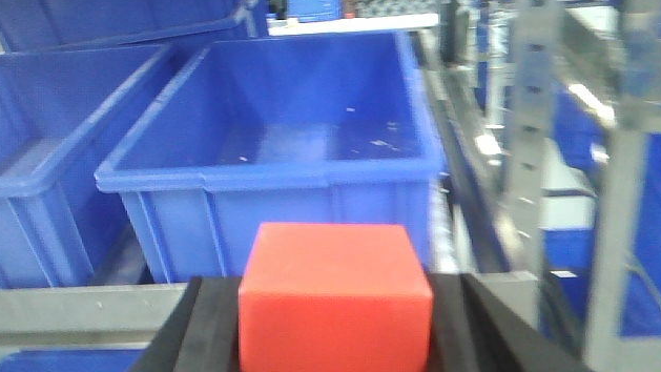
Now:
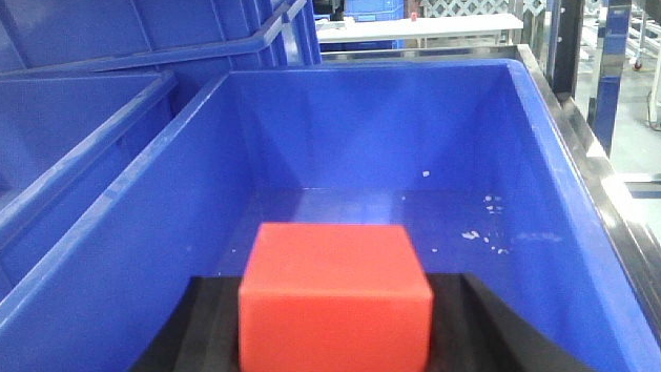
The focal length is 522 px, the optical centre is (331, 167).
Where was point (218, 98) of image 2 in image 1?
[206, 58]
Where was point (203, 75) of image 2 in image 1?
[192, 45]
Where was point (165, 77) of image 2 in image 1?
[167, 47]
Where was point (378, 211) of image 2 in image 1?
[319, 136]
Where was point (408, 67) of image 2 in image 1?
[333, 35]
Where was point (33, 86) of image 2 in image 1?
[65, 57]
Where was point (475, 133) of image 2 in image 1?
[381, 80]
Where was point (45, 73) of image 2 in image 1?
[74, 47]
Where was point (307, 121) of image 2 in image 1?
[267, 76]
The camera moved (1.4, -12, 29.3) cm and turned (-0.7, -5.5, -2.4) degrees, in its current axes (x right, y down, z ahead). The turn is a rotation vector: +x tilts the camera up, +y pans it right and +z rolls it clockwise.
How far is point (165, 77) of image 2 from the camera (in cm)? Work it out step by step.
Match in image 1: (167, 47)
Lens distortion: small
With the camera's turn undone = (167, 47) rotated by (0.7, 5.5, 2.4) degrees = (225, 38)
Parallax in x = 225 - 165 = 60 px
Pixels from centre = 225 - 331 = -106 px
Depth = (focal length × move right - pixels from centre × move ahead) / parallax = (522 × 1.4 - (-106) × 29.3) / 60 = (730.8 - (-3105.8)) / 60 = 3836.6 / 60 = 63.9 cm
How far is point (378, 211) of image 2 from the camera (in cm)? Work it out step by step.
Match in image 1: (319, 136)
Lens distortion: small
With the camera's turn undone = (319, 136) rotated by (0.7, 5.5, 2.4) degrees = (371, 130)
Parallax in y = 130 - 211 = -81 px
Pixels from centre = 130 - 167 = -37 px
Depth = (focal length × move down - pixels from centre × move ahead) / parallax = (522 × (-12) - (-37) × 29.3) / (-81) = (-6264 - (-1084.1)) / (-81) = -5179.9 / (-81) = 63.9 cm
